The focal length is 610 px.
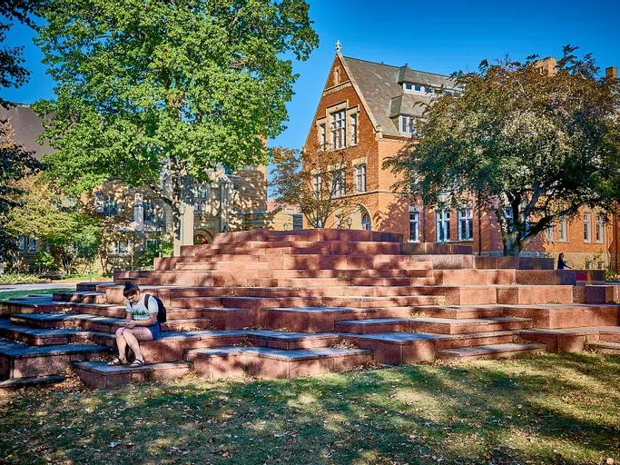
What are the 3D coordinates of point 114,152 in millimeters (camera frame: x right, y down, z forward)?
(-8705, -3586, 27514)

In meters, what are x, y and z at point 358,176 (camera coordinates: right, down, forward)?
(3.76, -4.35, 47.65)

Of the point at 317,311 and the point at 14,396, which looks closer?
the point at 14,396

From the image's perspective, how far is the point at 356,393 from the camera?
334 inches

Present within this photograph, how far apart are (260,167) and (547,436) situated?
157 ft

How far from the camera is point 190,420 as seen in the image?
292 inches

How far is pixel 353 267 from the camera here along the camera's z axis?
54.2ft

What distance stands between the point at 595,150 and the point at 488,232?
60.0ft

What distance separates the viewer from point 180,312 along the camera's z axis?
40.7 ft

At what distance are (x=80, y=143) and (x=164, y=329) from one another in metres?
18.3

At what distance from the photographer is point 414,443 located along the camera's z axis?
21.0ft

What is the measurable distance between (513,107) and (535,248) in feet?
73.9

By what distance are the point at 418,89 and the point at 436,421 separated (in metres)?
47.1

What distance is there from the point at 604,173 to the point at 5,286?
31.6 metres

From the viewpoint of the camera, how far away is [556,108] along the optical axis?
26.4 m

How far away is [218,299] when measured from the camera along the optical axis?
1363 centimetres

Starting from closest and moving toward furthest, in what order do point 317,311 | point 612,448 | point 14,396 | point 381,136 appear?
point 612,448
point 14,396
point 317,311
point 381,136

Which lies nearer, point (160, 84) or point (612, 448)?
point (612, 448)

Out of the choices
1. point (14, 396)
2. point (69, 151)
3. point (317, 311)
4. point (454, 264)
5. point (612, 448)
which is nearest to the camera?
point (612, 448)

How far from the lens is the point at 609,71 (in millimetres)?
54009

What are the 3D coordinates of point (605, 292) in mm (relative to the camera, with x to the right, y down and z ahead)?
(7639, 1558, 15630)

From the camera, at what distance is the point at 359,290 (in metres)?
14.2
